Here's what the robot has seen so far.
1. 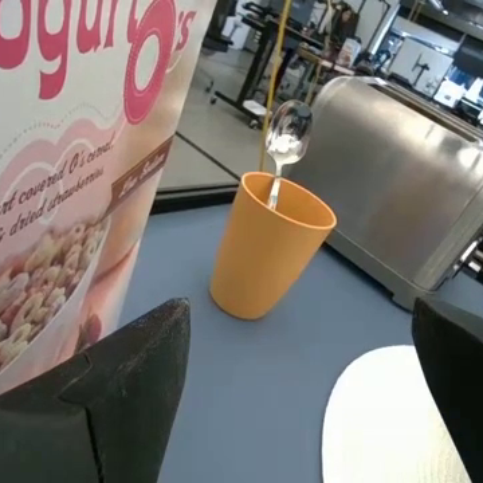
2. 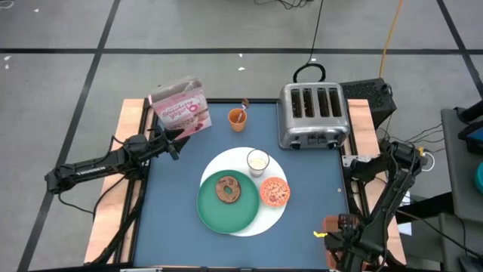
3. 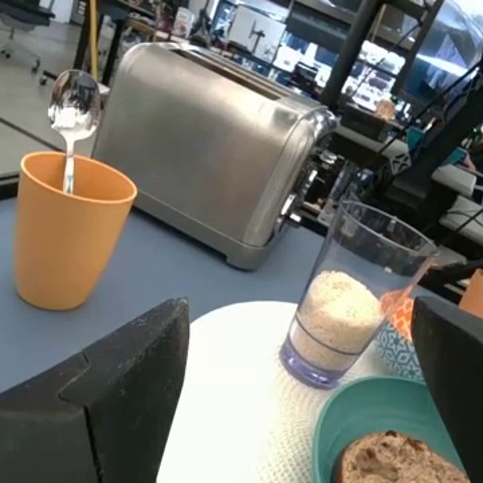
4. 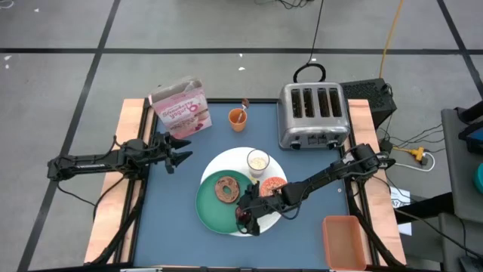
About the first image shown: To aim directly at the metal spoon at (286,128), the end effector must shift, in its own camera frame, up.
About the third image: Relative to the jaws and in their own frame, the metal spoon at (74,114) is 154 millimeters to the left, 37 millimeters up and 250 millimeters forward.
